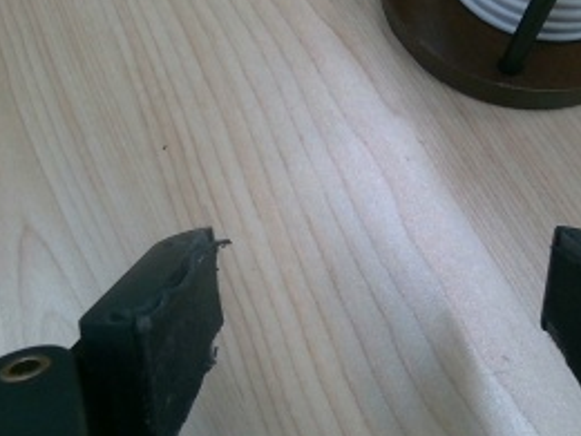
I need to know: is the point at (157, 399) over 5 cm from the camera? Answer yes or no.
yes
Tell me whether the point at (128, 256) is closer to the camera than the point at (226, 10). Answer yes or no.
yes
From where this photo was taken, how far away is the point at (334, 340)? Tell me briefly.
Looks like 14.3 cm.
